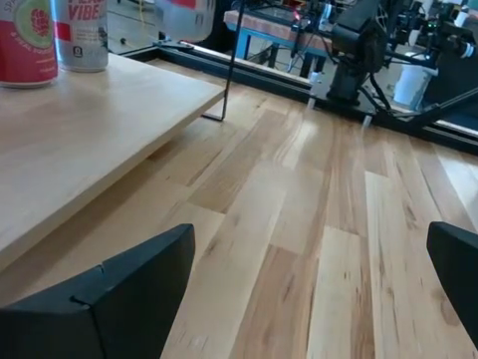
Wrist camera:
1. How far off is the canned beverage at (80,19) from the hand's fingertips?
roughly 13.9 inches
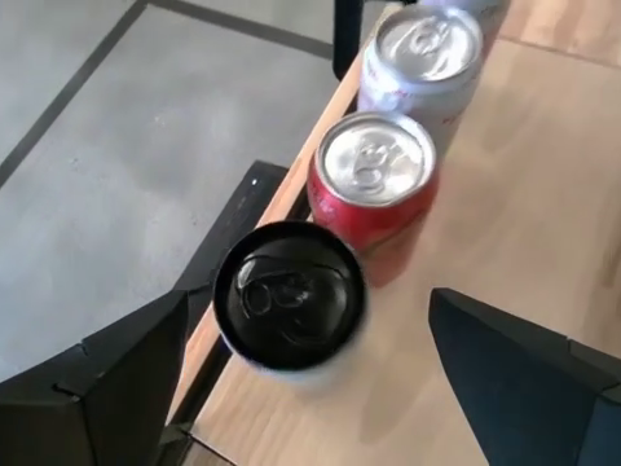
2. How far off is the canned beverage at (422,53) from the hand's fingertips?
roughly 6.9 inches
